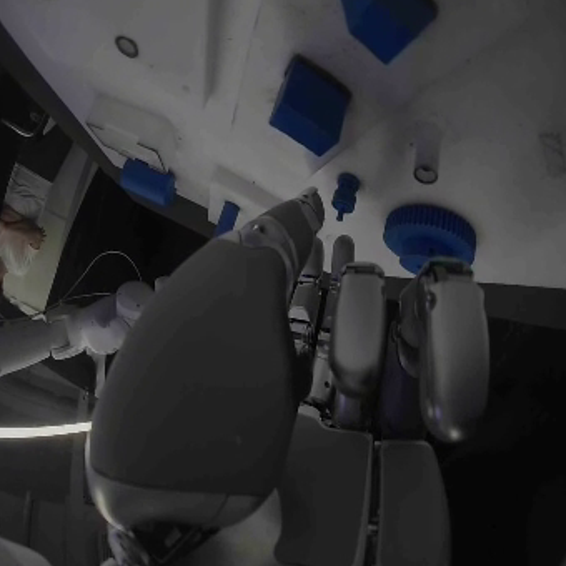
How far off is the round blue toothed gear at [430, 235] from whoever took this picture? Estimated at 11.5cm.
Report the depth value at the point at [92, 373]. That's 115.8cm.
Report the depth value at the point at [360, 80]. It's 5.8cm away.
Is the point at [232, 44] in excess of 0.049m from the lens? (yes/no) Yes
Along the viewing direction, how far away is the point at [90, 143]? Roughly 22.8cm.
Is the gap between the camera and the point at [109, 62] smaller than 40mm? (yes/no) No
